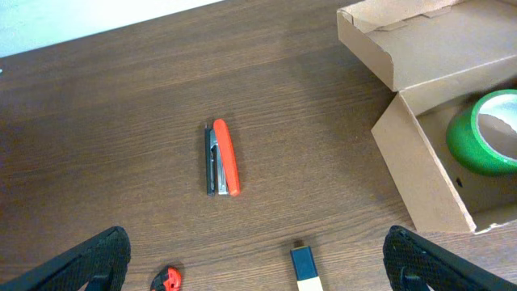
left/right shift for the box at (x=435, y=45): 19.9 centimeters right
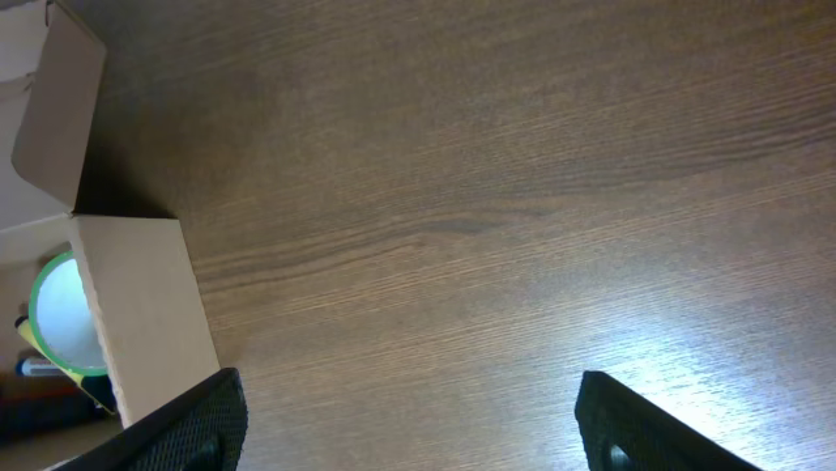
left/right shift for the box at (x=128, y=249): 18.9 centimeters left
